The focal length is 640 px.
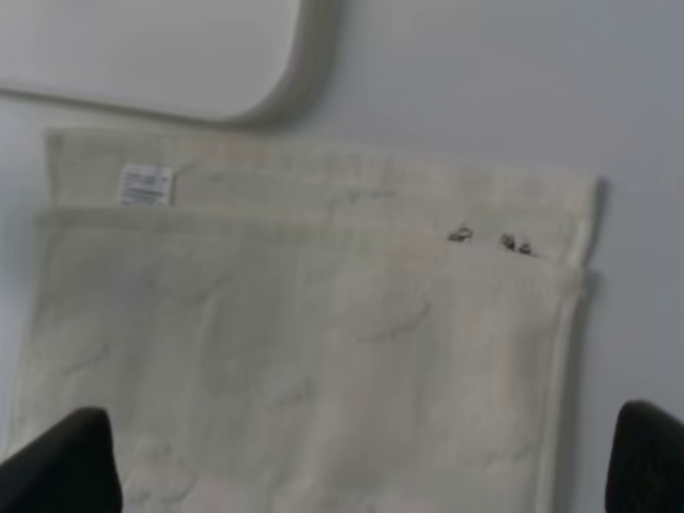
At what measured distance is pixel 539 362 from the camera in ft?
0.783

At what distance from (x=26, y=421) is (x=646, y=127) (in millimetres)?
294

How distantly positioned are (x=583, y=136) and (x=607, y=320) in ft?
0.221

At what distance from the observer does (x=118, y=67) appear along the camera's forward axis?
29.7 cm

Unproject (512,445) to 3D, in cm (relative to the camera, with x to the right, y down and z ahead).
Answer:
(6.4, 6.8, 24.0)

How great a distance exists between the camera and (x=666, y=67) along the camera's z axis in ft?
0.754

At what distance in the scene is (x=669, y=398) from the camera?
0.744ft

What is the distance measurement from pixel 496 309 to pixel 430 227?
4.0cm

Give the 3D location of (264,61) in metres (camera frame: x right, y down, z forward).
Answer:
(-0.032, -0.085, 0.276)

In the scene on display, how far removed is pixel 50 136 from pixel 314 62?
0.441ft

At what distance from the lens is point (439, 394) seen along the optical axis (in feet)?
0.815

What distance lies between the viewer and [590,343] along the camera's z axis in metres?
0.235

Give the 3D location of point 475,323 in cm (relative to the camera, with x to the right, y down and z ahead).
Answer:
(5.1, 2.4, 24.6)

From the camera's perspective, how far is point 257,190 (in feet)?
0.904

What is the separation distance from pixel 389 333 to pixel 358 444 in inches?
1.79

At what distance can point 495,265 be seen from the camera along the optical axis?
9.63 inches

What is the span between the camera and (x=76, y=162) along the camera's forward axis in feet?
0.993

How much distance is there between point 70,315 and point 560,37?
0.241 metres
